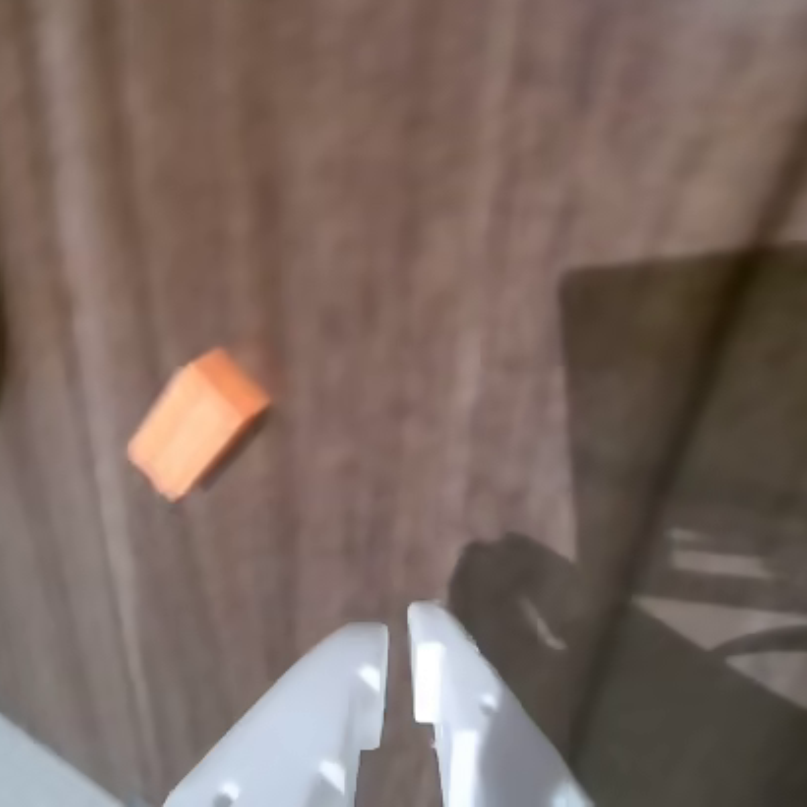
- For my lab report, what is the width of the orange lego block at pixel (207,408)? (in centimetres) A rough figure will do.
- Maybe 2 centimetres.
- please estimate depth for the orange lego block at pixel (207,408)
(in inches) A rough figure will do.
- Maybe 6 inches.
